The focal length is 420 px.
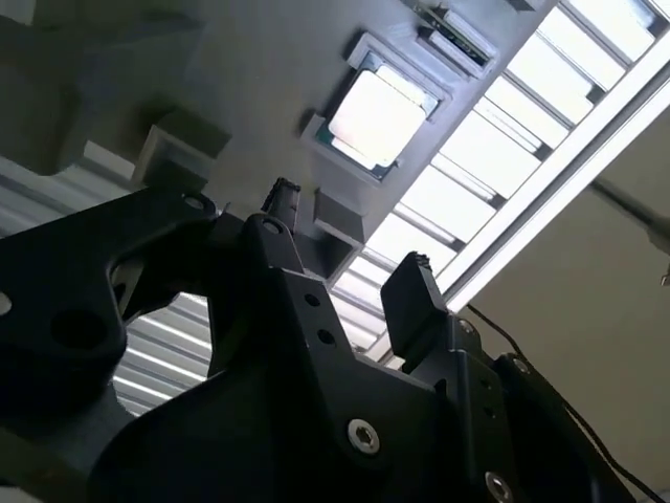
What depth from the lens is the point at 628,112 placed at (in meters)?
0.241

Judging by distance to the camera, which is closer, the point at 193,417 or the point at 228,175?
the point at 193,417

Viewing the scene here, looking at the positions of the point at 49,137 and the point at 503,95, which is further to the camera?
the point at 503,95

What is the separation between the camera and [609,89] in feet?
0.772

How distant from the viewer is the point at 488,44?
0.194m

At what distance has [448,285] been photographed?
307 mm

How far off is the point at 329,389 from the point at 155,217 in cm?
5.4

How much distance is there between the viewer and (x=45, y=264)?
6.8cm

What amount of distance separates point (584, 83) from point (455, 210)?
101 millimetres

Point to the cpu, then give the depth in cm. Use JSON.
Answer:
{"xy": [377, 117], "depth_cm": 22.1}

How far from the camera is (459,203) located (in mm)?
272

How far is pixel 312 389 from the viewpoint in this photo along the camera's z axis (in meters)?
0.066

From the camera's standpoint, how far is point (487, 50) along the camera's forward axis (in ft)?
0.642

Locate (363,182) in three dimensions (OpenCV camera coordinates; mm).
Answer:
(18, -42, 256)

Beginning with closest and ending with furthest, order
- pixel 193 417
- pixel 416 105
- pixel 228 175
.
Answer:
pixel 193 417, pixel 416 105, pixel 228 175

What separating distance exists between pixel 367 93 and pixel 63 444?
0.657ft

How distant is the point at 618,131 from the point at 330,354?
0.260 m

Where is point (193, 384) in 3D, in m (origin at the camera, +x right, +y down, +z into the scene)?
(-0.123, 0.116, 0.360)
